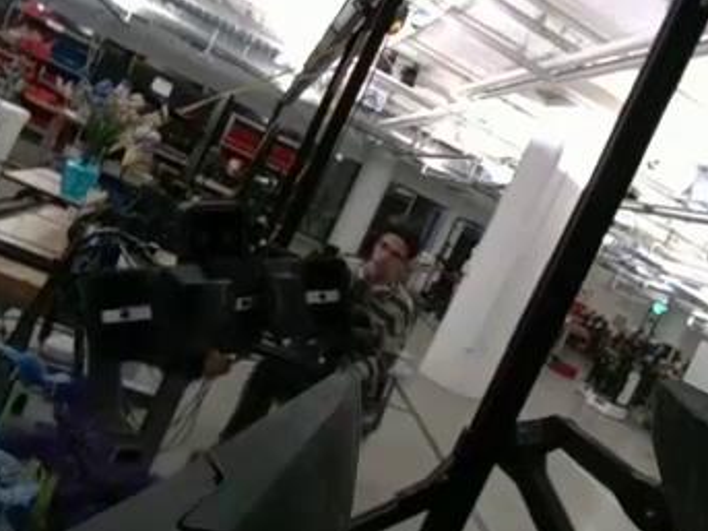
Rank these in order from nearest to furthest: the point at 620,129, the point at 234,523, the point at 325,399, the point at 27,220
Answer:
the point at 234,523 → the point at 325,399 → the point at 620,129 → the point at 27,220

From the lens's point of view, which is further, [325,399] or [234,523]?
[325,399]

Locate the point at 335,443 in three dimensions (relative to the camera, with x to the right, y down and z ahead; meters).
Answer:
(-0.002, 0.025, 0.096)

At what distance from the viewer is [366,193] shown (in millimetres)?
5440

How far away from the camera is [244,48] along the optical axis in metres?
5.344

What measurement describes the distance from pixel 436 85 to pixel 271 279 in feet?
16.875

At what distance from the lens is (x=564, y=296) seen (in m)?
0.678

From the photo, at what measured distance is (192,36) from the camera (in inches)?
212.16

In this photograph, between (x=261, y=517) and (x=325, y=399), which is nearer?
(x=261, y=517)

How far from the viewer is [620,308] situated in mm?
5079

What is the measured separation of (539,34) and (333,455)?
16.513ft

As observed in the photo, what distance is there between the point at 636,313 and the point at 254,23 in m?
3.703

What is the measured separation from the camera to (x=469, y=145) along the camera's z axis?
537.7 cm

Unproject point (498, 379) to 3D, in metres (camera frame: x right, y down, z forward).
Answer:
(0.156, 0.123, 0.705)

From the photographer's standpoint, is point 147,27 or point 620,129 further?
point 147,27

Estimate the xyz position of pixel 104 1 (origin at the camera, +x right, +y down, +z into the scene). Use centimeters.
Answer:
(-186.7, -200.5, 548.4)

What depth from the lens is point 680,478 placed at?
0.311ft

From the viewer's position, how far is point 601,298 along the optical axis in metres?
5.133

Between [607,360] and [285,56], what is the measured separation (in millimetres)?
3449

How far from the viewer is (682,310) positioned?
4.913m

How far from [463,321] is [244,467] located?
16.574 ft

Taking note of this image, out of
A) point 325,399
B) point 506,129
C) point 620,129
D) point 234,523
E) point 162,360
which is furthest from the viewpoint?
point 506,129

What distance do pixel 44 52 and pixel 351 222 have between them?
105.94 inches
